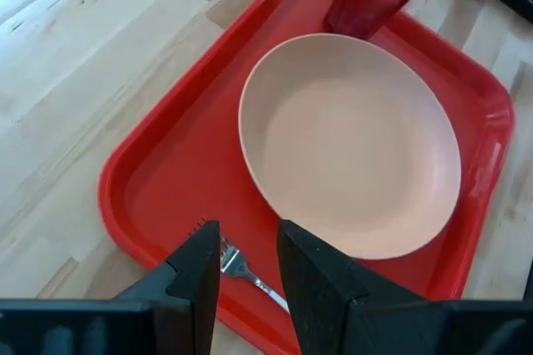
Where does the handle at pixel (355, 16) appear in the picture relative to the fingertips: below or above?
above
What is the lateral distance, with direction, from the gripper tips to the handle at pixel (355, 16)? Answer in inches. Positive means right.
5.7
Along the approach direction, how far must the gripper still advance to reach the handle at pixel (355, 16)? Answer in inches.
12.7
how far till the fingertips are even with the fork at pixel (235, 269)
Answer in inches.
6.1
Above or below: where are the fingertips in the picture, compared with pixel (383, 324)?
above
